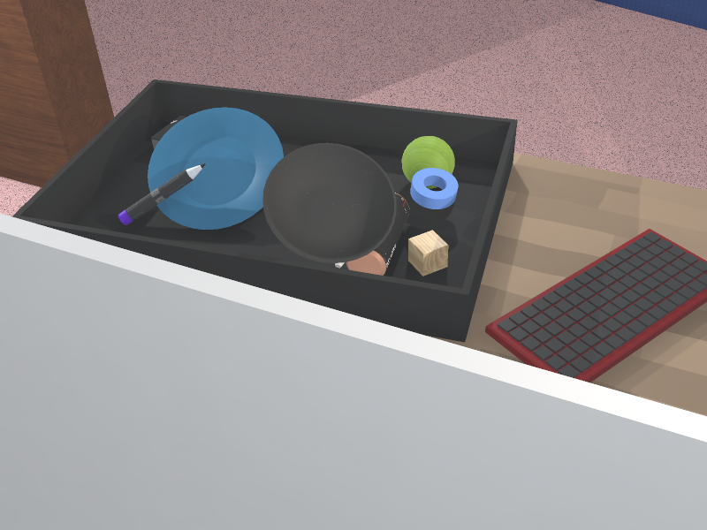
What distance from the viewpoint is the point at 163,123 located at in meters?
1.37

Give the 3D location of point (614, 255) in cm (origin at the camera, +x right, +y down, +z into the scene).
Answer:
(33.6, -1.2, 103.4)

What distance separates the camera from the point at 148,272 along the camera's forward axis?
611 millimetres

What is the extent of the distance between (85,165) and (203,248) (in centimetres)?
30.9

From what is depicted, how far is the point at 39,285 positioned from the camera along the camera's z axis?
68.3cm

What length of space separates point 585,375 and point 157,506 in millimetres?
482

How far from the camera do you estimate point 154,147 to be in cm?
128.7

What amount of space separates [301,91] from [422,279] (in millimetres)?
1994

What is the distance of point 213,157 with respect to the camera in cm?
116.4

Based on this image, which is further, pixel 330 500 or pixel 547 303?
pixel 547 303

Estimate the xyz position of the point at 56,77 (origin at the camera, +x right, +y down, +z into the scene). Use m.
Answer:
(-0.817, -0.516, 2.210)

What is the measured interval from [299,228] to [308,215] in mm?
22

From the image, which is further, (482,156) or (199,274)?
(482,156)

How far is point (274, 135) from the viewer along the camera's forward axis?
45.46 inches

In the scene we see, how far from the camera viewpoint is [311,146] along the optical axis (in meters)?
1.02

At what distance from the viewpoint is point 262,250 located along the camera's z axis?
3.573 feet

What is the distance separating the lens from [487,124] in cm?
119.9

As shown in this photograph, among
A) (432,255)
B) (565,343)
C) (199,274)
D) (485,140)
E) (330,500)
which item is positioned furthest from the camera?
(485,140)

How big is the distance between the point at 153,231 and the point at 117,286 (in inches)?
20.07

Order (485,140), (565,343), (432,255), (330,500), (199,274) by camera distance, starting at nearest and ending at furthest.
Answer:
(199,274) < (330,500) < (565,343) < (432,255) < (485,140)

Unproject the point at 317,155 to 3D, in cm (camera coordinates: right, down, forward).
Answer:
(-4.6, -14.1, 103.0)

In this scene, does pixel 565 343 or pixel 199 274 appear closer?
pixel 199 274

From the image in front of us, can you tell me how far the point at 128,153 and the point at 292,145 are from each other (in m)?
0.26
